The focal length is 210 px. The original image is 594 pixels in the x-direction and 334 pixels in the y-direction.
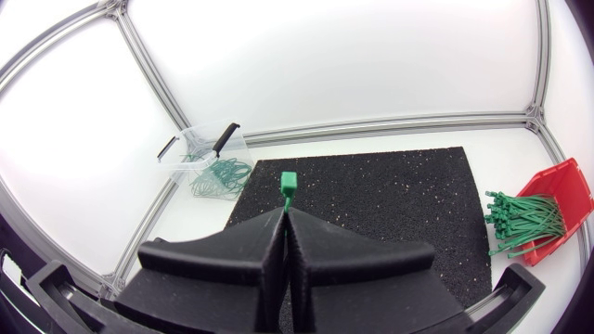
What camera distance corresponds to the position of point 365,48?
45.6cm

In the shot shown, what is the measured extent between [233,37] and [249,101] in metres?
0.225

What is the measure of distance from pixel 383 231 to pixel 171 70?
84.4 centimetres

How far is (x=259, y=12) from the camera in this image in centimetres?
45.7

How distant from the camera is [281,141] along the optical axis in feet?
2.311

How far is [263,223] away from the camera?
7.5 centimetres

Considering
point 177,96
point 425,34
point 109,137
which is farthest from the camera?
point 177,96

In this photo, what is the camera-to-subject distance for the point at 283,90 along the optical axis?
2.024 ft

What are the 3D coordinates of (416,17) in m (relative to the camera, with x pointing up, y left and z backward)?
(0.330, -0.302, -0.348)

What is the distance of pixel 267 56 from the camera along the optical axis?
54.9 cm

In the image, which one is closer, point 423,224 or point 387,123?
point 423,224

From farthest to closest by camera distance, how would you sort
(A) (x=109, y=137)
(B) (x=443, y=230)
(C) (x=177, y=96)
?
(C) (x=177, y=96) > (A) (x=109, y=137) > (B) (x=443, y=230)

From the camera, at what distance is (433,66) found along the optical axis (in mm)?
416

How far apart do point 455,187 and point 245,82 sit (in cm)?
64.7

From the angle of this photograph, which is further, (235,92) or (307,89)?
(235,92)

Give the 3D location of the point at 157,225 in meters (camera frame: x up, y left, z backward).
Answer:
(-0.249, 0.469, -0.623)

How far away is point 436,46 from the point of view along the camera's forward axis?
0.377 meters

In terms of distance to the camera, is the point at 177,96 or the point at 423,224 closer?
the point at 423,224

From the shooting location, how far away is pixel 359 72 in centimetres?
50.7

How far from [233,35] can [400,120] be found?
536mm

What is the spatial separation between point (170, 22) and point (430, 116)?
868mm

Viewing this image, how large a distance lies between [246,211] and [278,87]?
369 millimetres

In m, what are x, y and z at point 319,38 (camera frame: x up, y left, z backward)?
(0.300, -0.080, -0.473)
